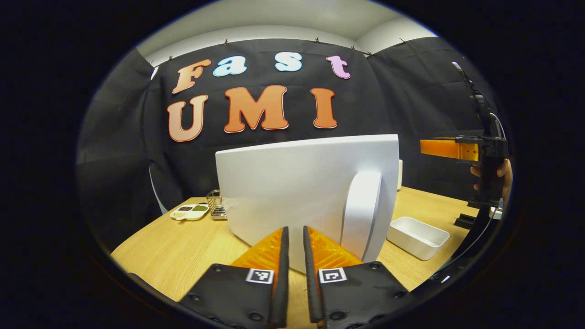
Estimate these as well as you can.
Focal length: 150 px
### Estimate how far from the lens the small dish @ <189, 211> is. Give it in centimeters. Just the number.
47

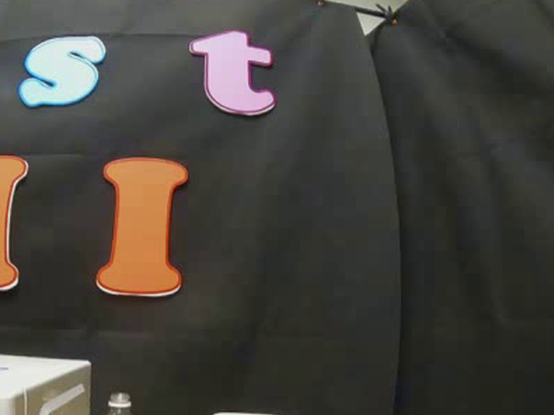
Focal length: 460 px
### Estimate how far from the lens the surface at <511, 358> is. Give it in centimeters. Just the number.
64

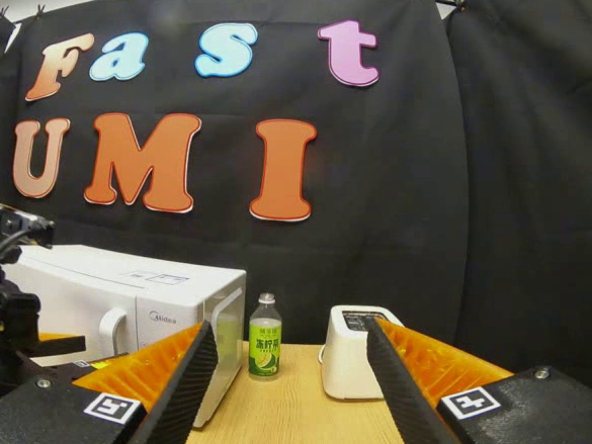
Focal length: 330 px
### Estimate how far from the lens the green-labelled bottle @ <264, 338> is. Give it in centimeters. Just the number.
57

